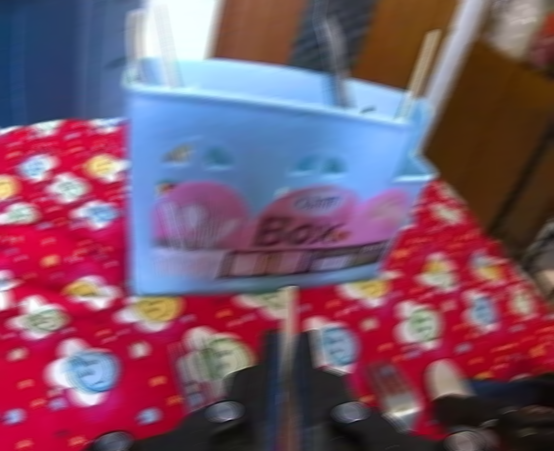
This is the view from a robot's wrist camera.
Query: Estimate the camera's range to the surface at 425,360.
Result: 8.8 inches
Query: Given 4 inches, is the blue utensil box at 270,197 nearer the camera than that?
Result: no
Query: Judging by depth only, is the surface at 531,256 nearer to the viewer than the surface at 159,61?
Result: no
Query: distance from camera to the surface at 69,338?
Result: 6.9 inches
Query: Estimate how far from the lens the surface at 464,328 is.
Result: 9.9 inches
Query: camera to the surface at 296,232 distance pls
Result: 8.2 inches
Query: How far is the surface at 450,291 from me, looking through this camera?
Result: 10.6 inches
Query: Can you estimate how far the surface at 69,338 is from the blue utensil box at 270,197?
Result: 5.5 inches
